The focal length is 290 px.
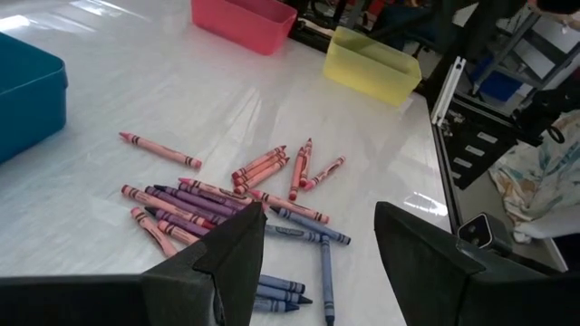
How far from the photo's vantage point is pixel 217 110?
411mm

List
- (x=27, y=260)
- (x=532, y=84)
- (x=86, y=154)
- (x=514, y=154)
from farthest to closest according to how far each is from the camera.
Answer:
(x=532, y=84), (x=514, y=154), (x=86, y=154), (x=27, y=260)

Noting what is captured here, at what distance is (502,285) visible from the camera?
4.9cm

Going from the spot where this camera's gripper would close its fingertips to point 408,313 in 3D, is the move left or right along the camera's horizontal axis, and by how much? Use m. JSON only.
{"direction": "right", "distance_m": 0.023}

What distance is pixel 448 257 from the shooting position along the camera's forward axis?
0.065m

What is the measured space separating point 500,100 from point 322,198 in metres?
3.845

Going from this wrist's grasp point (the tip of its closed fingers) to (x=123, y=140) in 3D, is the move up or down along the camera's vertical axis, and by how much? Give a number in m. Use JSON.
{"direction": "up", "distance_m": 0.047}

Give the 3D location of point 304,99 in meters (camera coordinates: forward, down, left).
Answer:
(0.512, -0.118, -0.022)

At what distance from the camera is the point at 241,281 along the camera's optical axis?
7.7cm

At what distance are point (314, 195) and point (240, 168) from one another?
9.3 centimetres

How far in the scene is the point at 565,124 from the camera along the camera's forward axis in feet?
6.692

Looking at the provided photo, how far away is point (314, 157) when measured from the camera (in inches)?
15.87

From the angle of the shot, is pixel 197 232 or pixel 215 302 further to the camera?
pixel 197 232

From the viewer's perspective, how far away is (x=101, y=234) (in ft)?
0.782

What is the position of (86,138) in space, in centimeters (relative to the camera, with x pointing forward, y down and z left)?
(30.1, -3.0, 21.3)

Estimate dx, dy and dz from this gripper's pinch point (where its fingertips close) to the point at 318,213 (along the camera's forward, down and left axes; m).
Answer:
(0.208, 0.031, -0.018)

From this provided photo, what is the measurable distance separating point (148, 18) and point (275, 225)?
48.4 cm

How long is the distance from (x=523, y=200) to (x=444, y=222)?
2.264 meters

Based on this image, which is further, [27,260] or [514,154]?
[514,154]

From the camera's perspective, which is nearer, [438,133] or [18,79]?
[18,79]

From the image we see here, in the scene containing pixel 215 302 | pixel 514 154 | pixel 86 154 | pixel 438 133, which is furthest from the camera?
pixel 514 154

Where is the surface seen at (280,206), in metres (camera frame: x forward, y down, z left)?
(0.312, 0.042, 0.013)

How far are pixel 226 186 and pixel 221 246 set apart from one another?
25.3 centimetres

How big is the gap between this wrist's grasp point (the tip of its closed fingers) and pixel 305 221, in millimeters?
201

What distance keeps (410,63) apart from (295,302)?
57.8 centimetres

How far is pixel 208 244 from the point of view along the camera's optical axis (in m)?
0.073

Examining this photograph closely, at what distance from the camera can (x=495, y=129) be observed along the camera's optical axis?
26.27 inches
